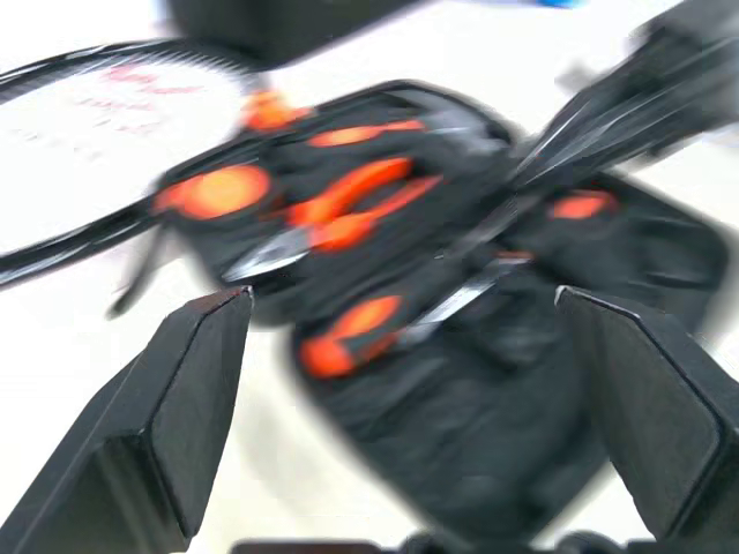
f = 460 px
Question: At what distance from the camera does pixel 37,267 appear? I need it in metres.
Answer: 0.255 m

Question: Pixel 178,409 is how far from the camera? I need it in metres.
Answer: 0.065 m

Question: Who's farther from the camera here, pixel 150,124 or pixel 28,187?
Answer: pixel 150,124

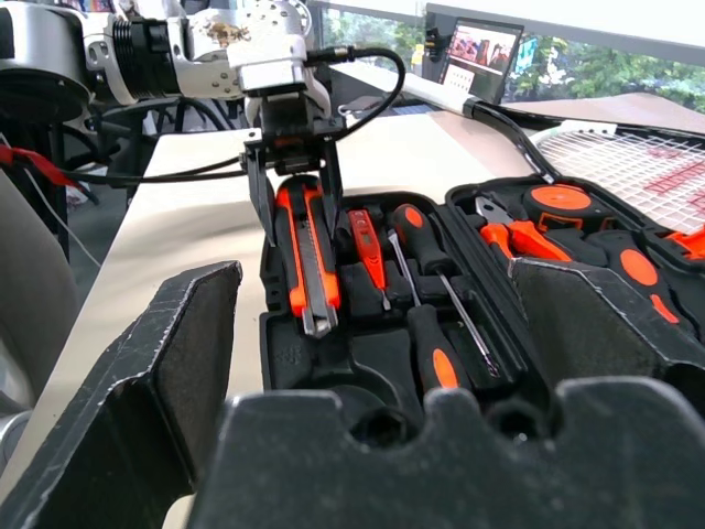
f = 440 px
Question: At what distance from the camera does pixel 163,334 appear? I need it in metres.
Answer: 0.064 m

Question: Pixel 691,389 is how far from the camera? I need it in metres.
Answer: 0.057 m

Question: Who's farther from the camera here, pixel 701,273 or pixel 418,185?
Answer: pixel 418,185

